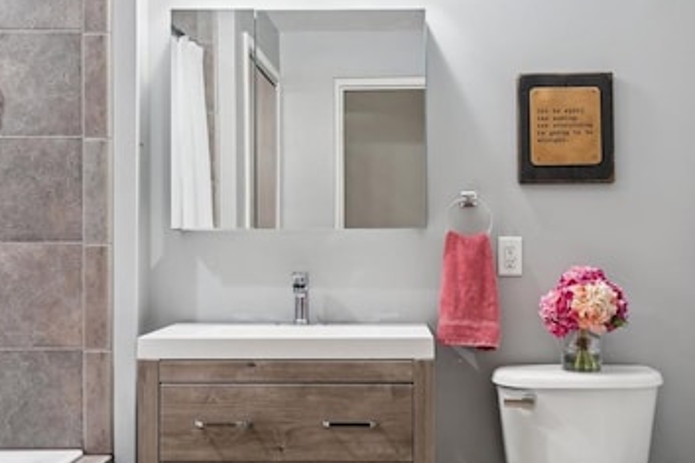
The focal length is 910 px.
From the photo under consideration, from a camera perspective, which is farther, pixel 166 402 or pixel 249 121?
pixel 249 121

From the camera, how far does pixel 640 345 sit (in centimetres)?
277

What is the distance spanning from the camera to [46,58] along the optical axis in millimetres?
2740

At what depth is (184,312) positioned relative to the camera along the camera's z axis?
2832mm

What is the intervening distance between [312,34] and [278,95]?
0.21 meters

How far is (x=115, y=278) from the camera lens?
2.71m

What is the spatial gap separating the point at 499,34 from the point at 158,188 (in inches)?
45.4

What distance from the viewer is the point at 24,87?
2.74 m

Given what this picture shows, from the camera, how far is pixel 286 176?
2784 mm

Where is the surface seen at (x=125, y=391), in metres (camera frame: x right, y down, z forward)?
(-0.65, 0.47, 2.70)

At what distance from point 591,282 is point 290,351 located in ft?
2.91

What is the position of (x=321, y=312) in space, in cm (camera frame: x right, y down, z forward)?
(-8, 25, 281)

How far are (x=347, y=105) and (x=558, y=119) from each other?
0.64 metres

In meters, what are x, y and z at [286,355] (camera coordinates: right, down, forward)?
(-0.15, 0.31, 2.30)

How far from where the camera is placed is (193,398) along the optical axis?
230cm

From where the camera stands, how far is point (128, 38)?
2727 millimetres

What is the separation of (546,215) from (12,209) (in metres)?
1.60

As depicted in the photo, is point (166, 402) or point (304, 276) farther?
point (304, 276)

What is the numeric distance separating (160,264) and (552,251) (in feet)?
3.97

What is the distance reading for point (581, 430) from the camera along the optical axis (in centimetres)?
247
